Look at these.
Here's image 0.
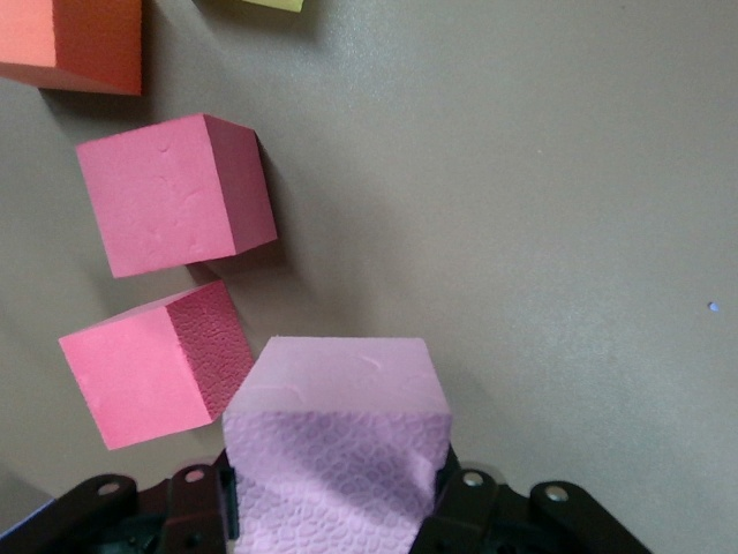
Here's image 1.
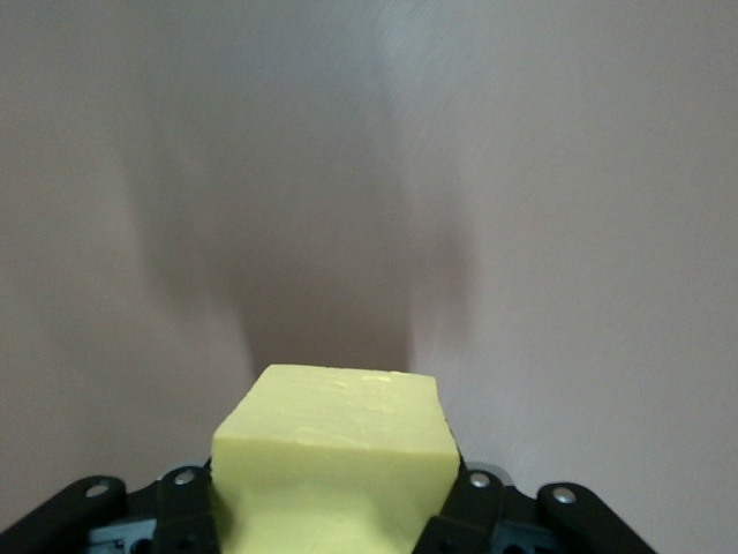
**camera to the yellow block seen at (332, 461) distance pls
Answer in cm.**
Approx. 10.5 cm

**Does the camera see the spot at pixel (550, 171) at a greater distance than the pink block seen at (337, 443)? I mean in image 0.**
Yes

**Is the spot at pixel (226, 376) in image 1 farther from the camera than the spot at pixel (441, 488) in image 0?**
Yes

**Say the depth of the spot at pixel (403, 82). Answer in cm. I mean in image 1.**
Approx. 18.6 cm

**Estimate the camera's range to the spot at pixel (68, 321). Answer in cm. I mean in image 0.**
Approx. 27.4 cm

